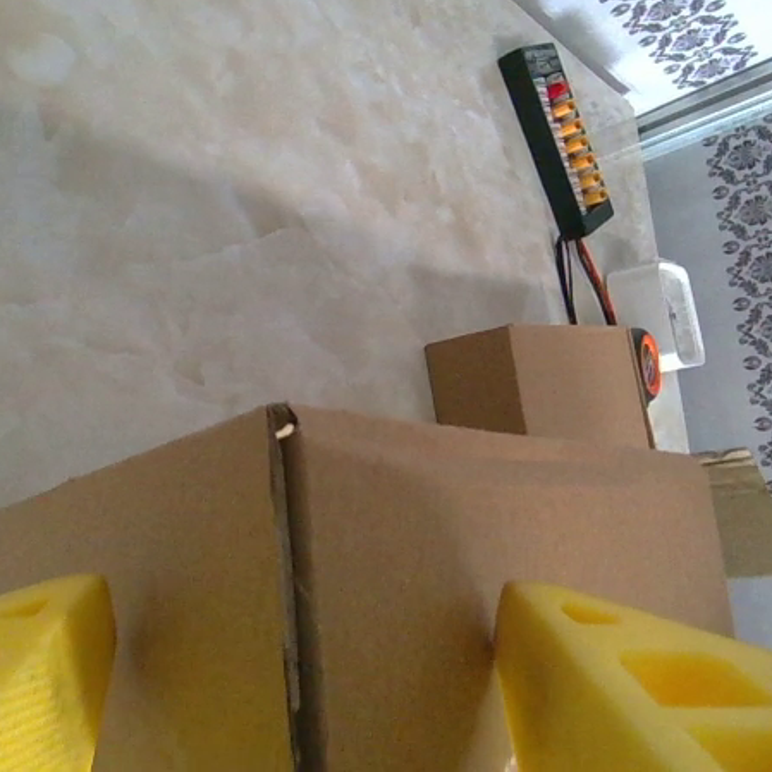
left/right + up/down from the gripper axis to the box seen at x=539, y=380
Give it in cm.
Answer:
right: 11.6, down: 8.2
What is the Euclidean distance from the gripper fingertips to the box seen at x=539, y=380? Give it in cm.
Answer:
27.0
